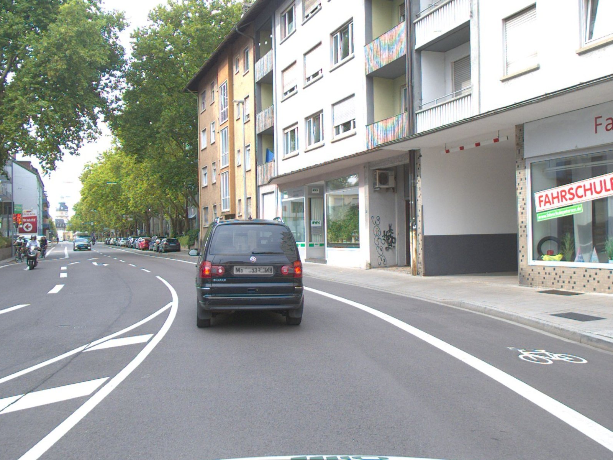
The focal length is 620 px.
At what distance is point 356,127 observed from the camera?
2347 cm

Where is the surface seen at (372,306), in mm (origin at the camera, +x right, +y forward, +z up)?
(1388, 13080, -1541)

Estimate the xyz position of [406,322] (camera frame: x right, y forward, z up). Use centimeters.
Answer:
(174, 1079, -153)

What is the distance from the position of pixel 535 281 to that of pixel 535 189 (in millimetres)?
2107

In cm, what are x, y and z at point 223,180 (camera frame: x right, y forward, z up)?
(-562, 4178, 318)

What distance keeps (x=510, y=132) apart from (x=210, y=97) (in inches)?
1281

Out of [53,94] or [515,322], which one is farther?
[53,94]

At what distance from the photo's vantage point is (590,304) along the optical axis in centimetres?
1146

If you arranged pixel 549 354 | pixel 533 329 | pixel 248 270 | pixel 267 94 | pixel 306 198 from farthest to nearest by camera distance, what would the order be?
pixel 267 94 > pixel 306 198 > pixel 533 329 > pixel 248 270 > pixel 549 354

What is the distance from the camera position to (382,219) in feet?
74.2

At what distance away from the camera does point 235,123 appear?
39.5m

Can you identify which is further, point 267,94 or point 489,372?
point 267,94

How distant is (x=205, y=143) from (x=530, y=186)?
36153 mm

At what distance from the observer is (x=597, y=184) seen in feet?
42.8

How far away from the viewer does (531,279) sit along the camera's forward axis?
14.7 metres

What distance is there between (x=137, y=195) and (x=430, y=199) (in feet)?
201

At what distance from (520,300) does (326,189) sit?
1445cm

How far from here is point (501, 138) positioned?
696 inches

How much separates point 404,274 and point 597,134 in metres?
8.48

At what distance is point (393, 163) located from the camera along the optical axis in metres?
20.9

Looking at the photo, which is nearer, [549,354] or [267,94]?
[549,354]

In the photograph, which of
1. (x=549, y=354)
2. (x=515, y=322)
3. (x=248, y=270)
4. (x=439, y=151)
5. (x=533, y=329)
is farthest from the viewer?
(x=439, y=151)

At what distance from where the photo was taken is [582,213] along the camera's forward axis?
566 inches
